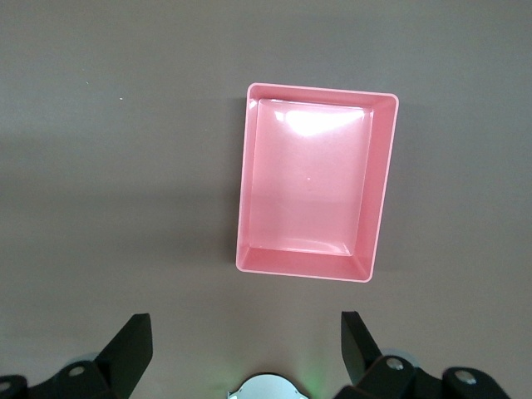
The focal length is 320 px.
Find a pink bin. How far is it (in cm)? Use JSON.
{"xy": [318, 143], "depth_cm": 62.1}
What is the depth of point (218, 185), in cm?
64.4
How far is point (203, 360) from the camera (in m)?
0.72
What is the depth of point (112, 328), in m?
0.71
